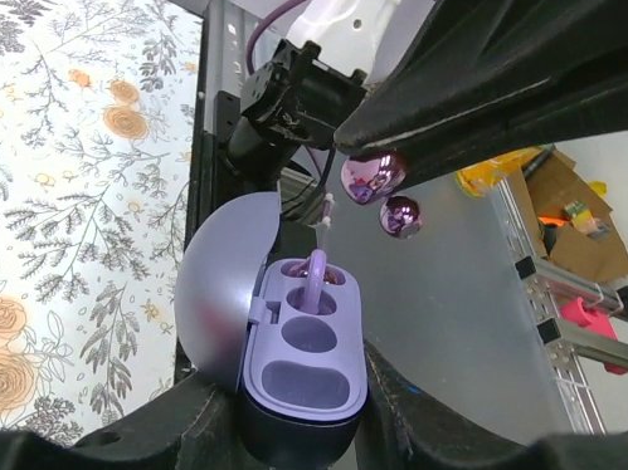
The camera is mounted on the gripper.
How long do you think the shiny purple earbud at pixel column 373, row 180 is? 16 millimetres.
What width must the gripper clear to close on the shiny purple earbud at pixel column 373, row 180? 11 millimetres.
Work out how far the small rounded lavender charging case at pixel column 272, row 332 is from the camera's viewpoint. 112 millimetres.
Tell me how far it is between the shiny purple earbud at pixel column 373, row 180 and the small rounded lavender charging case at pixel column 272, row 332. 49 millimetres.
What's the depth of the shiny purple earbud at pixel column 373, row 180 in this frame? 130 millimetres.
